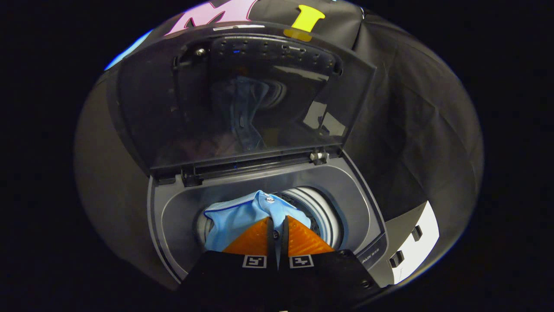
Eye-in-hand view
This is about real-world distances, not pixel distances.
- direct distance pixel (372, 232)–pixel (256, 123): 258 mm
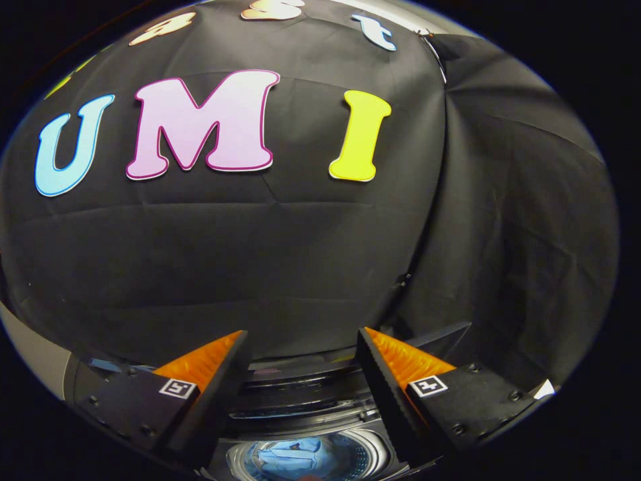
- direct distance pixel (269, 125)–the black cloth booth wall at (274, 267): 435 mm
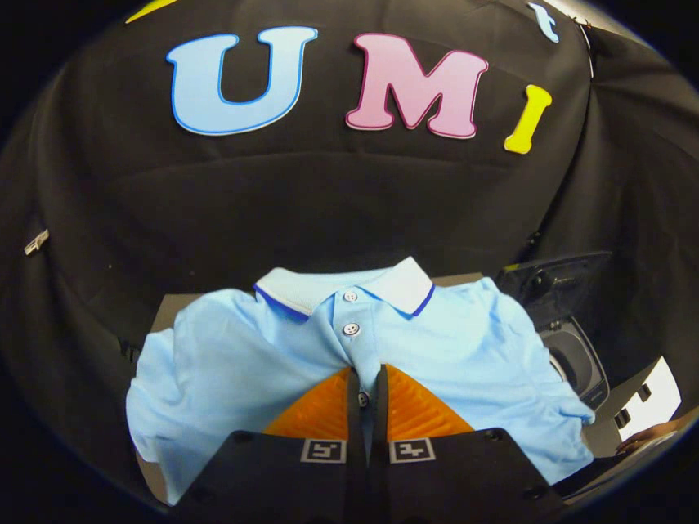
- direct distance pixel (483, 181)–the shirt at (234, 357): 849 mm
